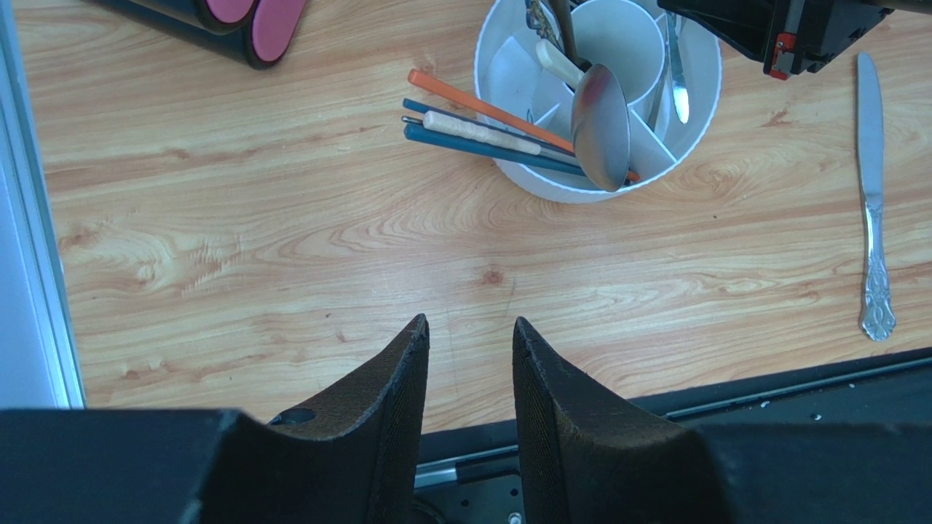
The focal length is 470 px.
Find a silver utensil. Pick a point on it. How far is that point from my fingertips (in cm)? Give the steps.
Where the fingertips would meet: at (470, 327), depth ≈ 14.9 cm
Silver utensil: at (878, 321), depth ≈ 38.0 cm
Ahead = object depth − fingertip depth = 38.0 − 14.9 = 23.1 cm
Right of the fingertips ≈ 33.1 cm
Down from the fingertips ≈ 2.5 cm
Straight-line distance = √(ahead² + right² + down²) = √(23.1² + 33.1² + 2.5²) = 40.4 cm
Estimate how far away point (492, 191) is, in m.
0.38
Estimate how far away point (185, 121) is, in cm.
38.2
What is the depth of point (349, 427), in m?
0.06
